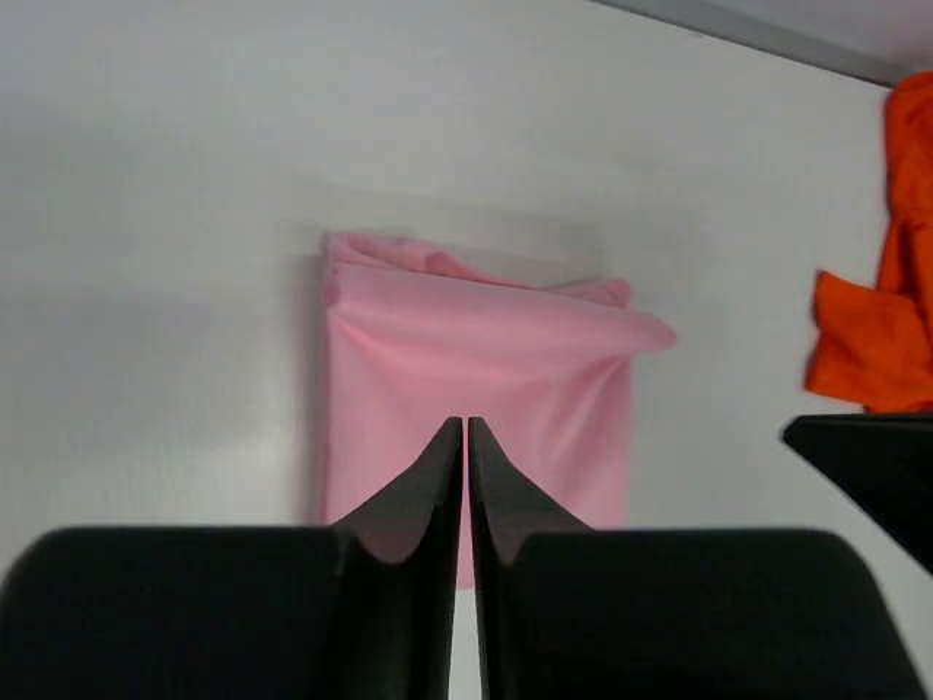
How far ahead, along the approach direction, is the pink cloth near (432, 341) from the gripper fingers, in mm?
approx. 131 mm

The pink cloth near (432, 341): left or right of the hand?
left

